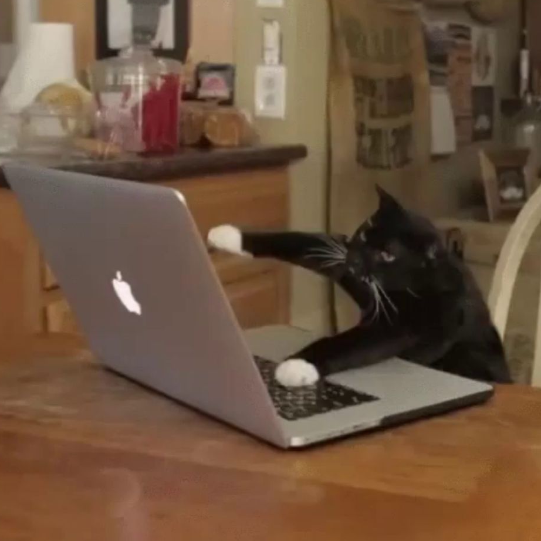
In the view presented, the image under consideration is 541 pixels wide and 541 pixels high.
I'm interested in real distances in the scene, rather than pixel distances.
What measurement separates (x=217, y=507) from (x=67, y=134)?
1.40 metres

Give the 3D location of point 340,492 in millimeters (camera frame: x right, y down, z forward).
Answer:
(51, 160, 772)

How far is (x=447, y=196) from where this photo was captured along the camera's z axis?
2.77 metres

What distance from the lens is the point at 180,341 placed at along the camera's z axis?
93cm

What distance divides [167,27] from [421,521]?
1.81m

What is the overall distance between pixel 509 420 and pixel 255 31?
4.92 feet

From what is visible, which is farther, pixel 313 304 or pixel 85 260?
pixel 313 304

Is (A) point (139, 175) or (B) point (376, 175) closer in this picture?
(A) point (139, 175)

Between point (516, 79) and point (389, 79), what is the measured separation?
2.47 feet

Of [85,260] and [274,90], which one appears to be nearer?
[85,260]

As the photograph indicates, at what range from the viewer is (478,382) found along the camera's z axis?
40.6 inches

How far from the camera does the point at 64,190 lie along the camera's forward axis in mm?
964

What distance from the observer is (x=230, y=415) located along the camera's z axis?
91 cm

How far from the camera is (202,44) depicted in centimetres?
235

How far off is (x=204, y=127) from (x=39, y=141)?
374 millimetres

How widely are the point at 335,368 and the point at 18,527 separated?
42cm

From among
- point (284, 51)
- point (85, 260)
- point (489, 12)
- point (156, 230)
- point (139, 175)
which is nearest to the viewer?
point (156, 230)

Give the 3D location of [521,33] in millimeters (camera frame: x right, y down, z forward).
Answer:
(695, -654, 2954)

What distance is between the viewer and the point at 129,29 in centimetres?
238

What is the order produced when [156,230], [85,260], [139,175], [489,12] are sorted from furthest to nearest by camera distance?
[489,12]
[139,175]
[85,260]
[156,230]

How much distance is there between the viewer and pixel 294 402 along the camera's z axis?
0.96 metres

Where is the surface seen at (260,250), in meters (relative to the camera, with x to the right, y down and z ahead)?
(-0.01, -0.02, 1.10)

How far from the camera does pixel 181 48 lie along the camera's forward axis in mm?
2355
